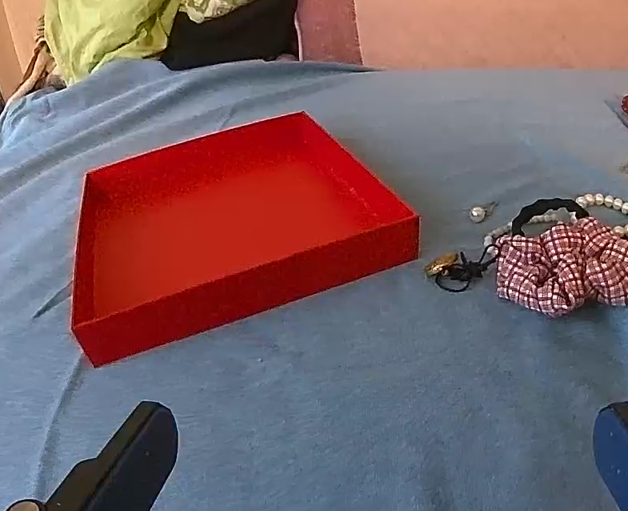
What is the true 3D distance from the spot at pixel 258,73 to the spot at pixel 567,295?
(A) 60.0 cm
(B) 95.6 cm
(A) 60.0 cm

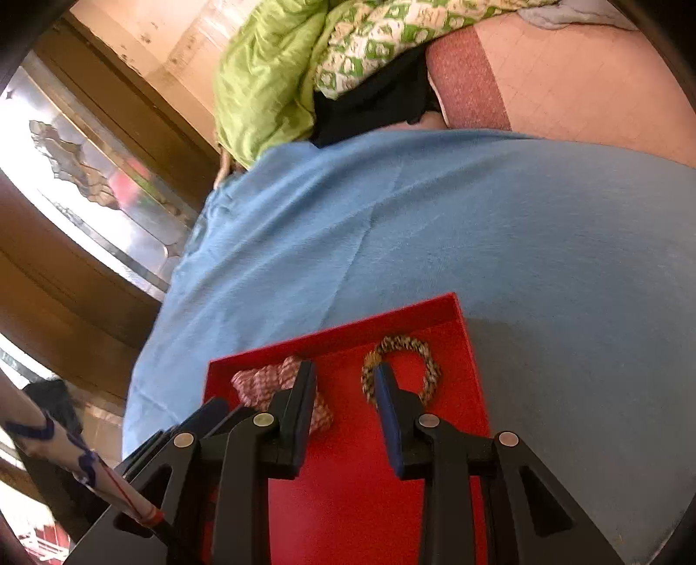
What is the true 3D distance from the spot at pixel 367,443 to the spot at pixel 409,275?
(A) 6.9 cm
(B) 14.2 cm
(B) 14.2 cm

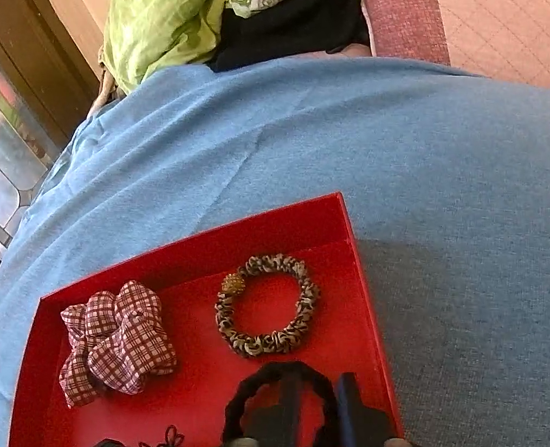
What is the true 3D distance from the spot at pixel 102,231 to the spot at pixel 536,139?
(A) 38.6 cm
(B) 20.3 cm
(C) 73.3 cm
(A) 38.6 cm

